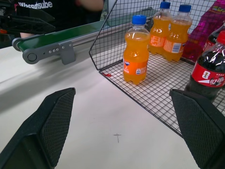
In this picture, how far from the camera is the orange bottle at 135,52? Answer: approximately 311mm
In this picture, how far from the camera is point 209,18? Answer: approximately 417mm
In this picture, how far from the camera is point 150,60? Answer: approximately 456mm
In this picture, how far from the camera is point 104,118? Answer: approximately 279mm
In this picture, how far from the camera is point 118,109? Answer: approximately 297mm
